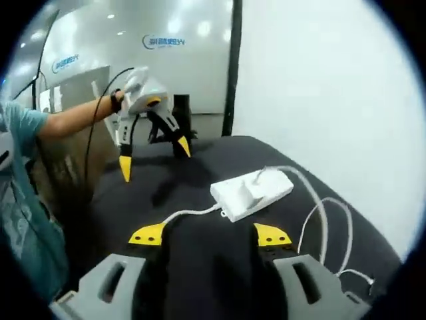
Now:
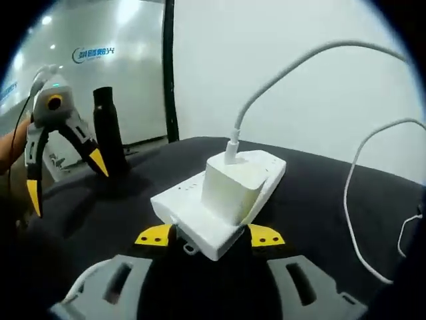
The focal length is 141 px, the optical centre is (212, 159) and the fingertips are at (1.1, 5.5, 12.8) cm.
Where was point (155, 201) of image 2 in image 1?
[213, 187]
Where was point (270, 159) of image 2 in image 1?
[283, 180]
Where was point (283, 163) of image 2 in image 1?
[291, 185]
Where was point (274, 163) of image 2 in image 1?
[284, 184]
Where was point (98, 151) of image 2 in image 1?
[184, 138]
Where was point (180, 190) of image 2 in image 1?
[227, 185]
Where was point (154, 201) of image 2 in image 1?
[212, 186]
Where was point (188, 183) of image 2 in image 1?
[233, 181]
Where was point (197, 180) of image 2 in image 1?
[238, 181]
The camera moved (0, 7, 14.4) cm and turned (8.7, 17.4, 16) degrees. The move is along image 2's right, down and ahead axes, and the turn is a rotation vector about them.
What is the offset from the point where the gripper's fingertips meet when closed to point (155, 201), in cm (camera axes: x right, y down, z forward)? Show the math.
Same point in image 1: (213, 187)
Lens distortion: too large to triangulate
Estimated depth ≈ 14.4 cm
Right of the camera ≈ -6.3 cm
Down from the camera ≈ 4.7 cm
Offset = (right, down, depth) - fingertips = (-6.3, 4.7, 14.4) - (1.1, 5.5, 12.8) = (-7.4, -0.8, 1.6) cm
Is that point where the fingertips would close? no
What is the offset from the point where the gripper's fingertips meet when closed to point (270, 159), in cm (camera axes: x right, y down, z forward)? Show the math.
Same point in image 1: (283, 180)
Lens distortion: too large to triangulate
Estimated depth ≈ 22.6 cm
Right of the camera ≈ 10.0 cm
Down from the camera ≈ 0.0 cm
Offset = (right, down, depth) - fingertips = (10.0, 0.0, 22.6) - (1.1, 5.5, 12.8) = (8.9, -5.5, 9.8) cm
Is that point where the fingertips would close? no
